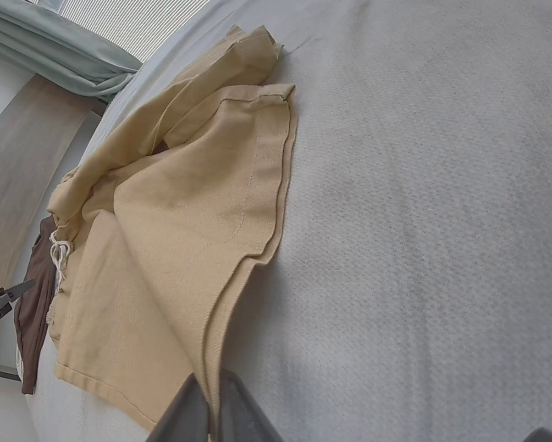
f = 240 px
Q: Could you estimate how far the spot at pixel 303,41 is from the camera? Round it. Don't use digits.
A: Seventeen centimetres
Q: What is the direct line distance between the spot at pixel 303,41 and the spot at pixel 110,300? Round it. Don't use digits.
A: Twenty-five centimetres
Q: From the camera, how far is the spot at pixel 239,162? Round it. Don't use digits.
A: Thirteen centimetres
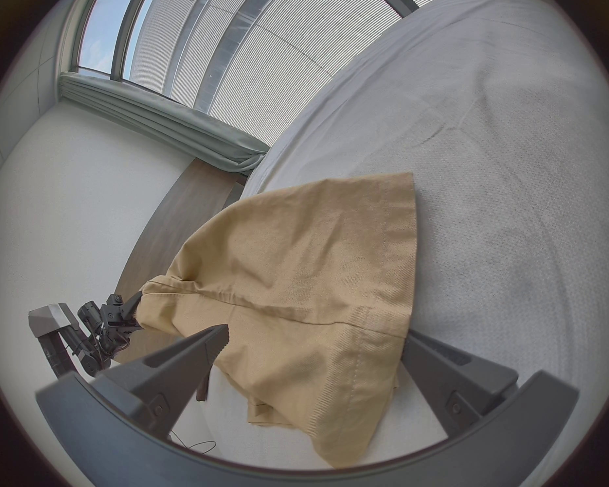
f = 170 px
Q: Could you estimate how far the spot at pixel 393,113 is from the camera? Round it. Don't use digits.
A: Sixteen centimetres
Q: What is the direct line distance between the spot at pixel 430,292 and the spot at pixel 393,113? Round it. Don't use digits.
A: Twenty-one centimetres
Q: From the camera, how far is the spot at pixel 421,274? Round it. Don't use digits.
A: Nine centimetres
